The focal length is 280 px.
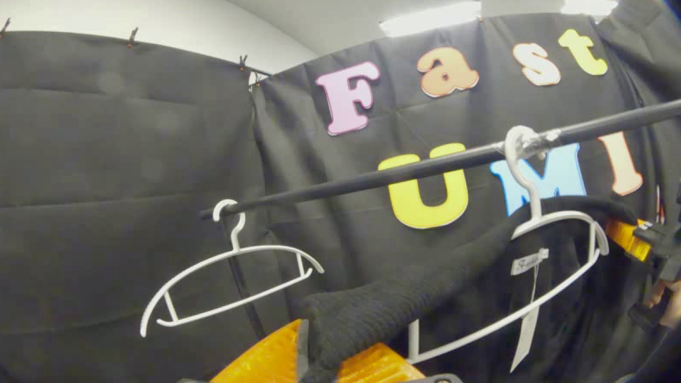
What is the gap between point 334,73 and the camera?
3.734 feet

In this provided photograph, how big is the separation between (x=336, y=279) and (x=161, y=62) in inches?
51.37

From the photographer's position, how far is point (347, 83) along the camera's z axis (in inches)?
44.07

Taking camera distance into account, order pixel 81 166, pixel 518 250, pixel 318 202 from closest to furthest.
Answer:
pixel 518 250 → pixel 81 166 → pixel 318 202

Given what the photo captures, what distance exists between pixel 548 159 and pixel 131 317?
1.50 meters

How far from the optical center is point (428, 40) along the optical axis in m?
1.00

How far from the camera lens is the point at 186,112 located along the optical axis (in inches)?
38.27

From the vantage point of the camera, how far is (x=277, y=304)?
3.523 feet

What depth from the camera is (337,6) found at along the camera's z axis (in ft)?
6.52

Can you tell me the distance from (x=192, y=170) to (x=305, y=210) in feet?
1.61

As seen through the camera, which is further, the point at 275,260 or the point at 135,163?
the point at 275,260

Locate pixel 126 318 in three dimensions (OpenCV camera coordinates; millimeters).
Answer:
(-649, 470, 579)

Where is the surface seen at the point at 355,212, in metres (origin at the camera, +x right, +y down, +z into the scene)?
(0.057, 0.092, 1.051)

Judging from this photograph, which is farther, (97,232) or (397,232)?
(397,232)

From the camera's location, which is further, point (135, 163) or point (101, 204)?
point (135, 163)

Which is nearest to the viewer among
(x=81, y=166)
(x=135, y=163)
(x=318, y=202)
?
(x=81, y=166)

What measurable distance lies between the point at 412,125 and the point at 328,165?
39.2 centimetres

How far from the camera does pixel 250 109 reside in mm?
1264

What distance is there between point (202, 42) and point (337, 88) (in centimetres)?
96.8

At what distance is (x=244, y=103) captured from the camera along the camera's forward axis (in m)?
1.24

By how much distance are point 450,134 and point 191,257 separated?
42.57 inches

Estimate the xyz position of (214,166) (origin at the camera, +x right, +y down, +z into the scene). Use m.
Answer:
(-0.509, -0.111, 1.032)

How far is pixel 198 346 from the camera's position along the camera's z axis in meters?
0.75
